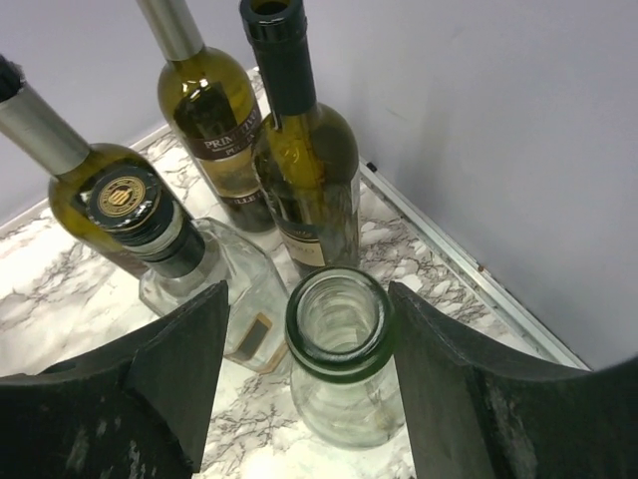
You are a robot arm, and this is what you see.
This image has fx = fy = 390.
i need the depth for the wine bottle seen at x=304, y=150
A rough figure will do.
about 24 cm
Follow the gripper's pointing line: does it get within 1 cm of the wine bottle seen at x=304, y=150? Answer yes or no.
no
